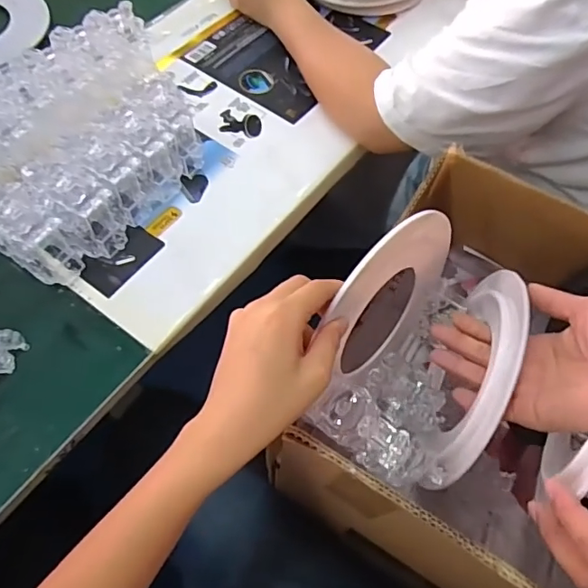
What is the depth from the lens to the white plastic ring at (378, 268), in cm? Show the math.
Edge pixels: (447, 255), (314, 405)
Real size parallel to the image plane: about 15.8 cm
Size in pixels = sqrt((447 - 314)^2 + (405 - 255)^2) = 200 px
Focal length: about 510 px
Distance from the camera = focal length * real size / size in pixels = 510 * 15.8 / 200 = 40.3 cm
